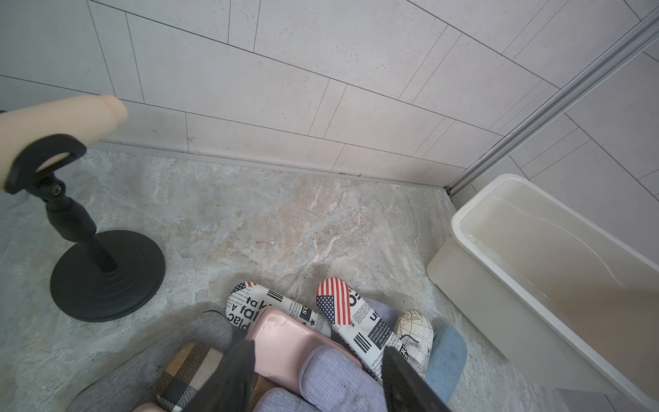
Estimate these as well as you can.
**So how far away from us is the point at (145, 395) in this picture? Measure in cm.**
23.4

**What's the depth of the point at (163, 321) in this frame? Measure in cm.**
29.7

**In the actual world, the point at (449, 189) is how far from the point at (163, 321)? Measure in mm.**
807

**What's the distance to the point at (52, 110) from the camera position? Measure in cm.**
15.7

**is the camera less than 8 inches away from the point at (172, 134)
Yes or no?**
No

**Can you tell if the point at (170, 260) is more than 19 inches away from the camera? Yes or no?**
No

